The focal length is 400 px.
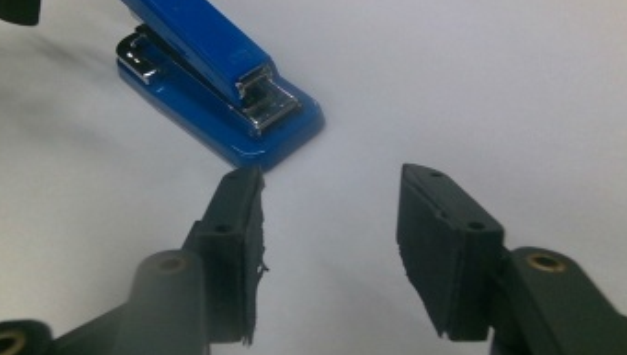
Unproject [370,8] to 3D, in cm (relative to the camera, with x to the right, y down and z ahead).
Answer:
(3.7, -11.0, 26.0)

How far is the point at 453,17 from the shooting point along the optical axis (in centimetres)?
24.6

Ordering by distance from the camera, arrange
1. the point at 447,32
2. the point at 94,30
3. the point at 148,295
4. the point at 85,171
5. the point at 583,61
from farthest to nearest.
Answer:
the point at 94,30
the point at 447,32
the point at 583,61
the point at 85,171
the point at 148,295

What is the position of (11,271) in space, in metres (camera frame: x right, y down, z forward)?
(-0.121, 0.038, 0.154)

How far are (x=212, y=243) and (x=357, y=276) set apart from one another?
0.08 metres

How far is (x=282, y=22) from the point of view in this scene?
25.6 cm

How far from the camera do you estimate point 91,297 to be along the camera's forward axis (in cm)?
14.6

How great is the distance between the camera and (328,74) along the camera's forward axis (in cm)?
21.9

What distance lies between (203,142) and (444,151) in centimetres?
11.2

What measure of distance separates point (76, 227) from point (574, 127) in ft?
0.73

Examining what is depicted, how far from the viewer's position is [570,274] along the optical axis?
0.07 meters

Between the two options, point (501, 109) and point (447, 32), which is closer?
point (501, 109)

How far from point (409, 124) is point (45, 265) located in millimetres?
168

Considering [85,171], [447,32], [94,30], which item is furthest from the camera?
[94,30]

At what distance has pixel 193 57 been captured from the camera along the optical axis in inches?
6.96

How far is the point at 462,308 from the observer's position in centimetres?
7.5

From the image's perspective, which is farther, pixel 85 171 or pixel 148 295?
pixel 85 171

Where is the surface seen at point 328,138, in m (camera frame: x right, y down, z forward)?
(0.007, -0.018, 0.189)

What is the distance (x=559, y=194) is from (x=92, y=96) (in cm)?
23.8

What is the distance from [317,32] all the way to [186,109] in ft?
0.33

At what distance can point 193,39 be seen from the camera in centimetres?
17.2

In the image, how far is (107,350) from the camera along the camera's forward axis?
0.202ft
